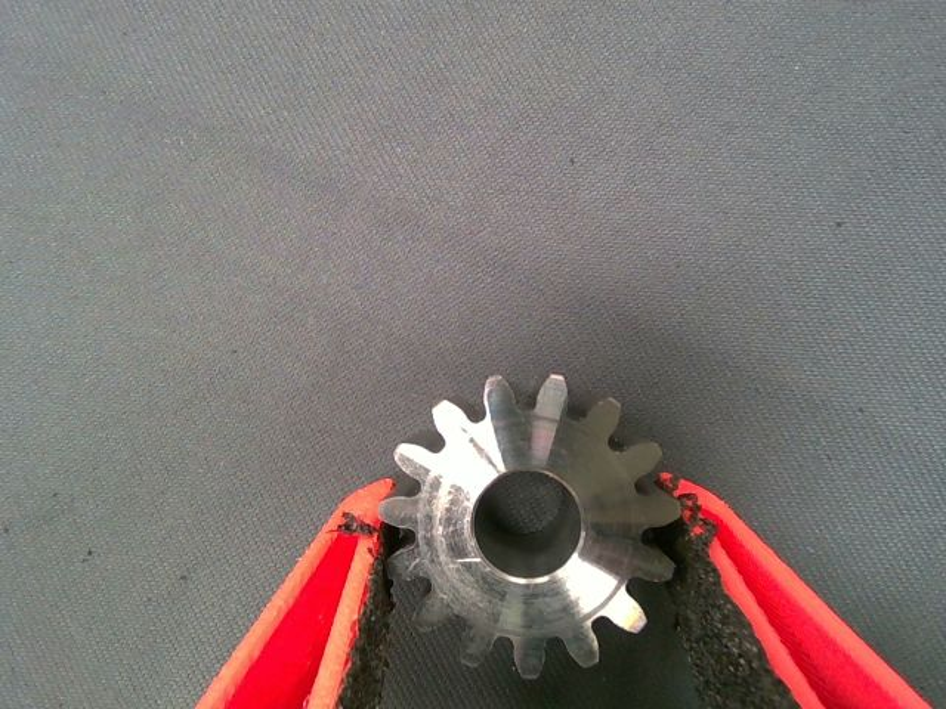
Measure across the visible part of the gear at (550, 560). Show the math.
Real size: about 3.5 cm
Opposite edges: (482, 420), (598, 658)
Size in the image = sqrt((598 - 482)^2 + (658 - 420)^2) = 265 px
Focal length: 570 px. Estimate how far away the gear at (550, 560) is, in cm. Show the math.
Distance = focal length * real size / size in the image = 570 * 3.5 / 265 = 7.5 cm
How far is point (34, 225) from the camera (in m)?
0.106
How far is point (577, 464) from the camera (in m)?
0.078
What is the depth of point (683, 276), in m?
0.102
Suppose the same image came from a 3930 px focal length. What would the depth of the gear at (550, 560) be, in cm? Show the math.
Distance = focal length * real size / size in the image = 3930 * 3.5 / 265 = 51.9 cm
